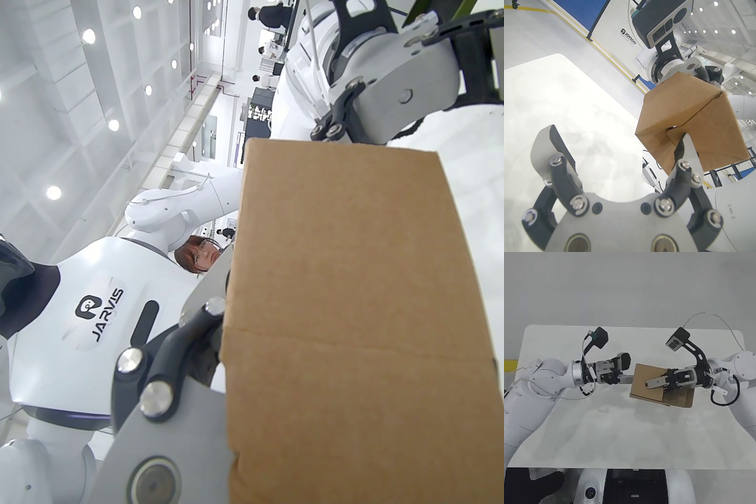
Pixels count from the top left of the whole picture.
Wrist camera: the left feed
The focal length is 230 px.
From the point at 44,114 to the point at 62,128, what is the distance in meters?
0.34

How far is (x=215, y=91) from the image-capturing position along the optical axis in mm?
6020

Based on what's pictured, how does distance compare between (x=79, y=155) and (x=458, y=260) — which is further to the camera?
(x=79, y=155)

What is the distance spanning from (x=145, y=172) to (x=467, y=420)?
21.236 ft

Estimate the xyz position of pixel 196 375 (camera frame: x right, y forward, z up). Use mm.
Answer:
(-17, 68, -37)

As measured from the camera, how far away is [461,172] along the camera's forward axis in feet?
1.07

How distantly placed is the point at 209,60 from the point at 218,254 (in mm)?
7573

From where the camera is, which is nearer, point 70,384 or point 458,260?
point 458,260

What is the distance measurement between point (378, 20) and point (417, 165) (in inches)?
5.97

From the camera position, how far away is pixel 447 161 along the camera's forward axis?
351 millimetres

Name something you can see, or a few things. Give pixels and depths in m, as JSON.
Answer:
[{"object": "carton", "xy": [358, 309], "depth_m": 0.059}]

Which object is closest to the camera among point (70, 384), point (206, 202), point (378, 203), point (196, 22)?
point (378, 203)

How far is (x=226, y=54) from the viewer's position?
19.475 ft

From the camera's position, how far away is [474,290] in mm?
60

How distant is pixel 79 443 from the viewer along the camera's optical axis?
307mm

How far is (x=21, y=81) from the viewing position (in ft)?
9.35

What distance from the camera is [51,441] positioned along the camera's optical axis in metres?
0.28

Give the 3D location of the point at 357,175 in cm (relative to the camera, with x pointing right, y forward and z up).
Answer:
(3.9, 8.2, 2.9)
